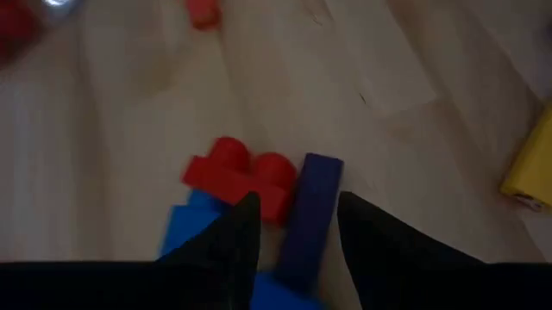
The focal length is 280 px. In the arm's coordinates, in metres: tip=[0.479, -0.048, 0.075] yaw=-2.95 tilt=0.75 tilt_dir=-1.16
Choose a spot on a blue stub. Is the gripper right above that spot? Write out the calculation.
Blue stub: at (297, 266)
Going straight down, the gripper lands at: (315, 226)
Error right in the image ≈ -0.011 m
Error up in the image ≈ -0.022 m
Image right, in the arm's axes = (cos(yaw), sin(yaw)) = (cos(-2.95), sin(-2.95)) = (-0.982, -0.190)
Image up, in the arm's axes = (-sin(yaw), cos(yaw)) = (0.190, -0.982)
Move = error right × image right + error up × image up = -0.011 × (-0.982, -0.190) + (-0.022) × (0.190, -0.982) = (0.007, 0.024) m
Goal = tip + move = (0.479, -0.048) + (0.007, 0.024) = (0.486, -0.024) m
Distance to move = √(0.007² + 0.024²) = 0.025 m
Lined up (within 0.02 m)? 0.025 ≥ 0.02, so no
